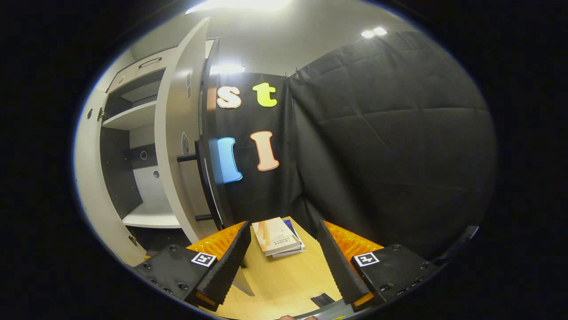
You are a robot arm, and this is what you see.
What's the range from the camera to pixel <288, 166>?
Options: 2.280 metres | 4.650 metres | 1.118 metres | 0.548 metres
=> 1.118 metres
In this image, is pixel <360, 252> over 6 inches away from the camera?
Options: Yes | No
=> No
